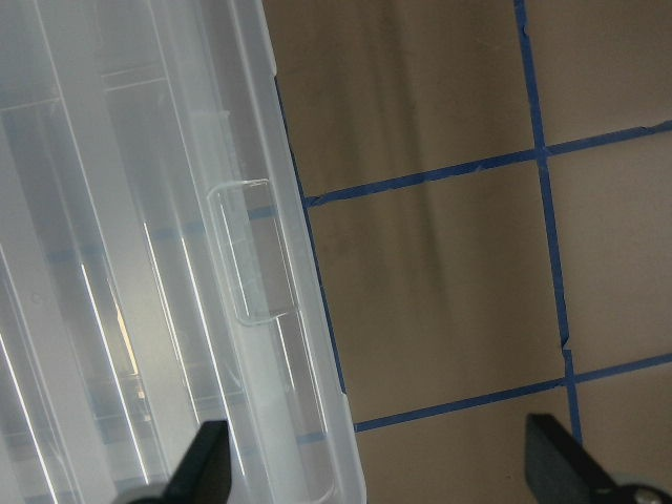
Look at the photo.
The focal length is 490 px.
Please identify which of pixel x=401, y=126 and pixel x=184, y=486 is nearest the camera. pixel x=184, y=486
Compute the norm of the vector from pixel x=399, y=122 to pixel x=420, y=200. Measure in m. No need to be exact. 0.08
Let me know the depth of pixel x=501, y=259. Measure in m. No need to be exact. 0.48
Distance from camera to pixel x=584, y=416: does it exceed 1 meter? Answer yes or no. no
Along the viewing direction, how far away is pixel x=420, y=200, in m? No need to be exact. 0.47
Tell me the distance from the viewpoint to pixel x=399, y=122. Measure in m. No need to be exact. 0.46
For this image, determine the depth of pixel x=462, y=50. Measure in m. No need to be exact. 0.45
